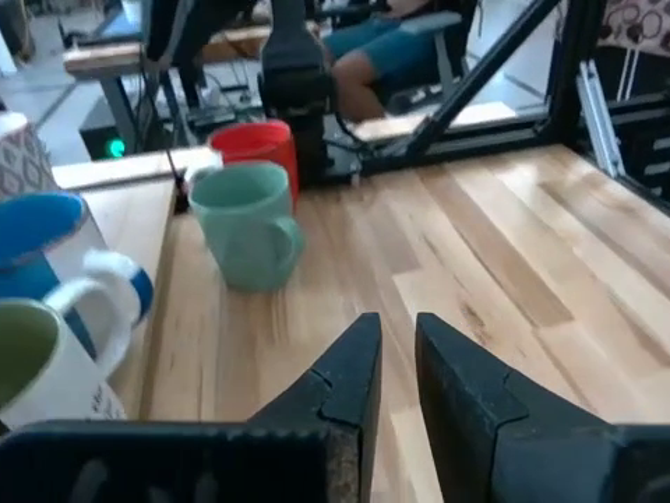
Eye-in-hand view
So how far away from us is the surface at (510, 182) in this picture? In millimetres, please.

555 millimetres

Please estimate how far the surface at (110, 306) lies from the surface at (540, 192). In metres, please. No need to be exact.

0.47 metres

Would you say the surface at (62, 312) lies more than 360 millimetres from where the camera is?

no

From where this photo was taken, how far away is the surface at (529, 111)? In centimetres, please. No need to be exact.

66 centimetres

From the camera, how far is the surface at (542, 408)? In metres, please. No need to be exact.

0.06 metres

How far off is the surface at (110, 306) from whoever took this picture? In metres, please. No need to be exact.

0.28 metres

